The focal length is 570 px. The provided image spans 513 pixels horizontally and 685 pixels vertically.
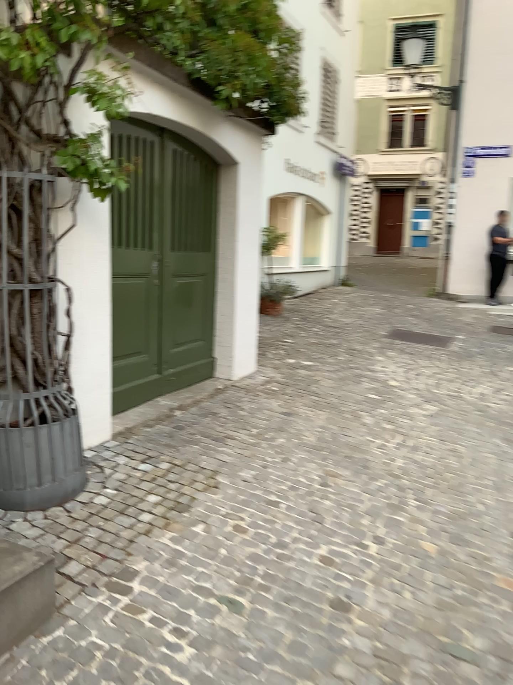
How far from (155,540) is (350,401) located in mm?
2559

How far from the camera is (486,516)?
3.00 m

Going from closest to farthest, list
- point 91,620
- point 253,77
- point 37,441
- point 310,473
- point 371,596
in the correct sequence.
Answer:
point 91,620, point 371,596, point 37,441, point 310,473, point 253,77

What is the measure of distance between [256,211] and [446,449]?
8.07 feet

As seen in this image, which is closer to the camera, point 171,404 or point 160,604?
point 160,604

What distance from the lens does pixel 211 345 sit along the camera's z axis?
4871 mm

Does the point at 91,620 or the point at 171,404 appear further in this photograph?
the point at 171,404

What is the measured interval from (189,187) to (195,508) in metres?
2.54

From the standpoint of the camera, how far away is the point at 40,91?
2.61m

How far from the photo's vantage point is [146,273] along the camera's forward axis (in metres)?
3.95

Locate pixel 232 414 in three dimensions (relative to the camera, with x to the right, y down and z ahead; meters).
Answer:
(-0.18, 0.53, 4.08)

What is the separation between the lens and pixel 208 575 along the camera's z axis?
2246mm

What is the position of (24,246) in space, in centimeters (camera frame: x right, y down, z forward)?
(-106, -43, 258)

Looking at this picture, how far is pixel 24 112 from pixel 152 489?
6.14 ft

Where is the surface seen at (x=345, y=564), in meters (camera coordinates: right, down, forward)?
(0.37, 0.95, 2.41)

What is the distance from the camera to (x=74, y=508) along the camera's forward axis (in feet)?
8.54

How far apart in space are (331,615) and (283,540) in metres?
0.48

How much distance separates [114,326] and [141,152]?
1.15m

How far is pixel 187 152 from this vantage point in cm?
422

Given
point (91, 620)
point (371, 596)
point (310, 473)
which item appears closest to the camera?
point (91, 620)

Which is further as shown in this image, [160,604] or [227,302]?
[227,302]

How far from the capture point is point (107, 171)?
2643mm

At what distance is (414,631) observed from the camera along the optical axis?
207 centimetres
